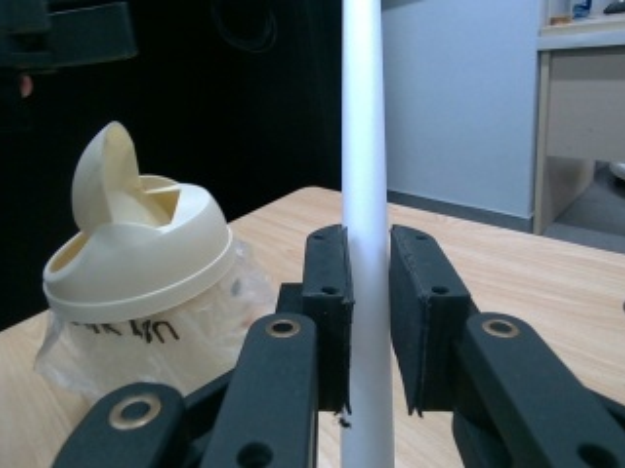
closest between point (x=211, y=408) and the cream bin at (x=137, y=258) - Point (x=211, y=408)
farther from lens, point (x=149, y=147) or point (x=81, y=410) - Point (x=149, y=147)
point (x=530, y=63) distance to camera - 133.1 centimeters
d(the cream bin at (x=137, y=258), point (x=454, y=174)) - 163.1 centimeters
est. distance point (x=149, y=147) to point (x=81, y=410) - 97.5 centimeters
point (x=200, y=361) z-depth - 29.0 centimeters
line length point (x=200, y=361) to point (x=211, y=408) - 24.1 centimeters
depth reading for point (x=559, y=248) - 45.4 centimeters
